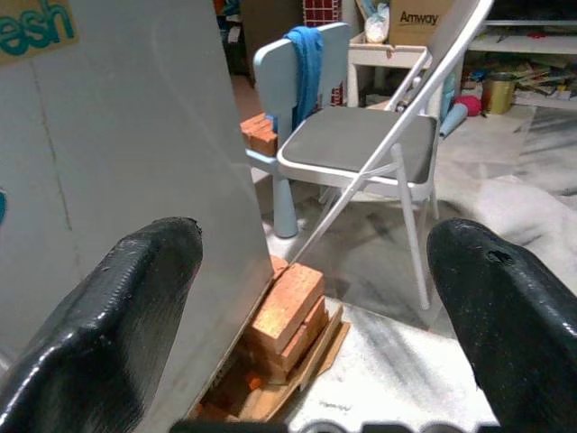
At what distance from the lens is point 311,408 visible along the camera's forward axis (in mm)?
861

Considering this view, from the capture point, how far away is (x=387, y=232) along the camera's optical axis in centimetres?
128.2

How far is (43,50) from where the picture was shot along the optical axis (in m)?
0.34

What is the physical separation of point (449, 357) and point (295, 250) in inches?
22.36

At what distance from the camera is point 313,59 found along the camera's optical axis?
3.291 ft

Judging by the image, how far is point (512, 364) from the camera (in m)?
0.07

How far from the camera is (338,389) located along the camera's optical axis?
88.7 centimetres

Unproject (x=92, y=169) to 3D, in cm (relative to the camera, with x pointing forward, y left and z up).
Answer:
(40.0, 21.7, 5.2)

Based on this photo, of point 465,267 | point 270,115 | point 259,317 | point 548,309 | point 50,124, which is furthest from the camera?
point 270,115

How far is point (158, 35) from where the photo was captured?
1.504 ft

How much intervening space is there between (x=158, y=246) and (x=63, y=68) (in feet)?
1.22

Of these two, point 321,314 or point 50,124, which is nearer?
point 50,124

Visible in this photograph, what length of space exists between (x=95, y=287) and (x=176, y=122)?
48.2 cm

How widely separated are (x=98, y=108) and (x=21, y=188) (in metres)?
0.12

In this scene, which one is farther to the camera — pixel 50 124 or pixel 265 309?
pixel 265 309

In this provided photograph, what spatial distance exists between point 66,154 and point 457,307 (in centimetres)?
39.8

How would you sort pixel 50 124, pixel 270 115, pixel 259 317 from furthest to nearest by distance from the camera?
pixel 270 115 → pixel 259 317 → pixel 50 124

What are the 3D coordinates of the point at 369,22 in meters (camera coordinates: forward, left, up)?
(1.771, -0.374, 0.940)

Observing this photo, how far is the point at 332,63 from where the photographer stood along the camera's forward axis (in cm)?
109.3

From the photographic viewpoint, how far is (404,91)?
107.4cm

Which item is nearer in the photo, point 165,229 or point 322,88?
point 165,229

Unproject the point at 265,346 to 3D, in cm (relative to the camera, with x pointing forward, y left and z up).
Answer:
(84.7, 6.0, -29.8)
